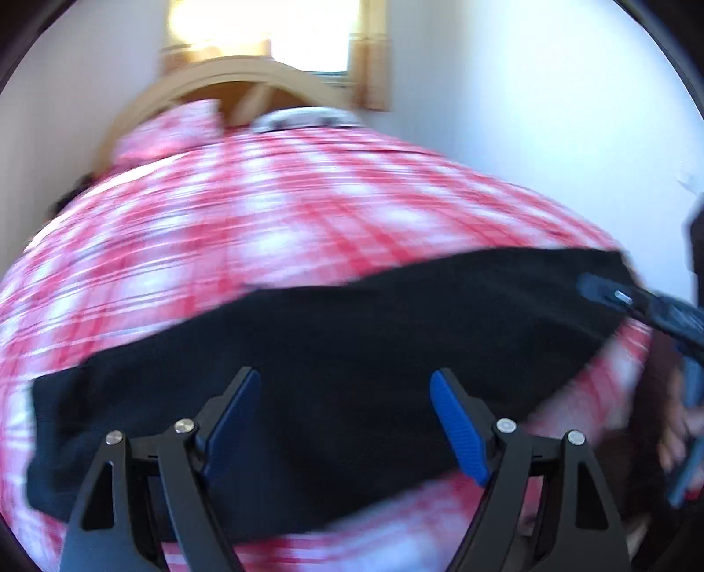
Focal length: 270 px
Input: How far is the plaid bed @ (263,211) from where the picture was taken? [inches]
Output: Roughly 15 in from the viewpoint.
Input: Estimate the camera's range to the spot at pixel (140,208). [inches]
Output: It's about 16 in away.
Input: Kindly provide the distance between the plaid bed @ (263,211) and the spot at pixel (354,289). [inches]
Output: ~10 in
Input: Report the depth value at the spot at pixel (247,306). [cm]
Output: Roughly 19 cm.
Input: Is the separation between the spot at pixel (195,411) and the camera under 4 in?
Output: Nope
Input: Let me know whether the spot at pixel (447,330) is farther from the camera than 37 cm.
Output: Nope
